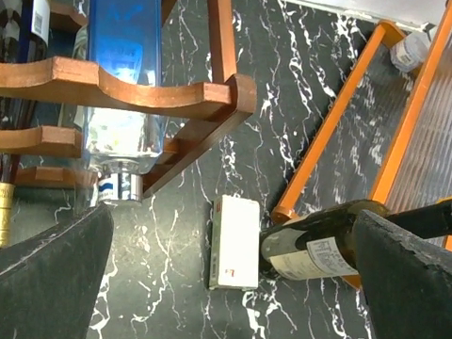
**Question:** The wine bottle near (8, 28) stays where it is. Does the blue bottle near (124, 134) need to move up or down in the image to get there?
**Answer:** up

**Question:** The wine bottle near (8, 28) must be brought in line with the gripper. Does it move left or right in the image?
**Answer:** right

**Question:** Thinking about the blue bottle near (124, 134), would the white box near (235, 212) need to go farther away from the camera or closer to the camera to end up in the same spot?
**Answer:** closer

**Question:** If the blue bottle near (124, 134) stays put, which way does the white box near (235, 212) go to reach it, right or left?
**Answer:** left

**Question:** Would going 50 centimeters forward leave the gripper's fingertips short of the wine bottle near (8, 28)?
**Answer:** no

**Question:** In the displayed image, does the wine bottle near (8, 28) lie down or up relative to the white box near (235, 212)?
**Answer:** up

